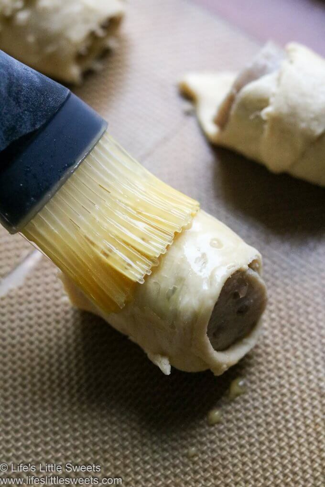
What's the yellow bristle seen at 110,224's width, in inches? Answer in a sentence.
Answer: In reality, the yellow bristle seen at 110,224 is 1.4 in wide.
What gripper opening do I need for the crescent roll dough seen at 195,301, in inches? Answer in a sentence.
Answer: The estimated width of the crescent roll dough seen at 195,301 is 1.4 in.
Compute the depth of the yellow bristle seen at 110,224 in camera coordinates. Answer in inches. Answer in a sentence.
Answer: The distance between the lens and the yellow bristle seen at 110,224 is 7.9 in.
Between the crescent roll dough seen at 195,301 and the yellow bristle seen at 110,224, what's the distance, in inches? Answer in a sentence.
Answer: The Euclidean distance from the crescent roll dough seen at 195,301 to the yellow bristle seen at 110,224 measures 1.2 in.
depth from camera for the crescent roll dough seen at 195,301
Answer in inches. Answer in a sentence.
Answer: The estimated depth of the crescent roll dough seen at 195,301 from the camera is 7.7 in.
